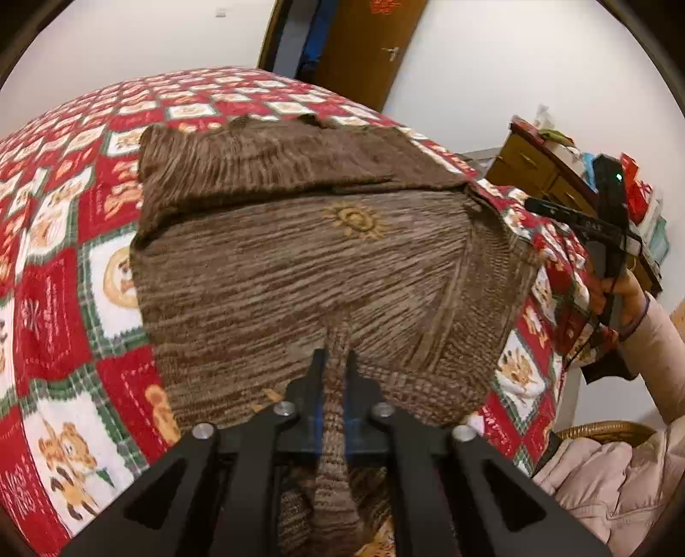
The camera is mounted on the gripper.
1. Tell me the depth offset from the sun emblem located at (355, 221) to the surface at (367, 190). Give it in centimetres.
approximately 3.8 centimetres
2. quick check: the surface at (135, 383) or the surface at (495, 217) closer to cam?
the surface at (135, 383)
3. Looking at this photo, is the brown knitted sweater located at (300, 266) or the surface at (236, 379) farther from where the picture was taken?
the brown knitted sweater located at (300, 266)
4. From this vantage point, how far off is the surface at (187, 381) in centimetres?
approximately 10.1 centimetres
